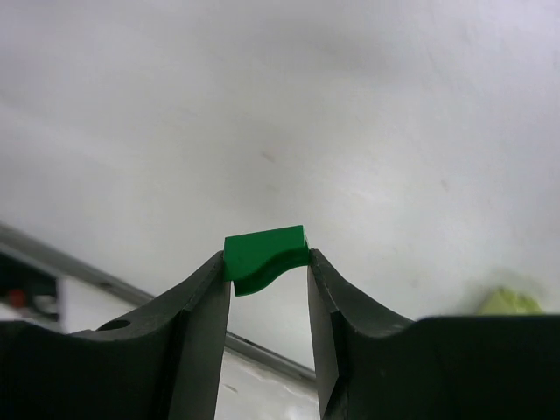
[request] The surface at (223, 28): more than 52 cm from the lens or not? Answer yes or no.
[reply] No.
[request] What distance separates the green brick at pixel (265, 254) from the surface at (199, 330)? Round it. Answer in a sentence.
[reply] The distance is about 5 cm.
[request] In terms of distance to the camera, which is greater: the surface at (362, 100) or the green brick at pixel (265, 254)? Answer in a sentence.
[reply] The surface at (362, 100) is the more distant one.
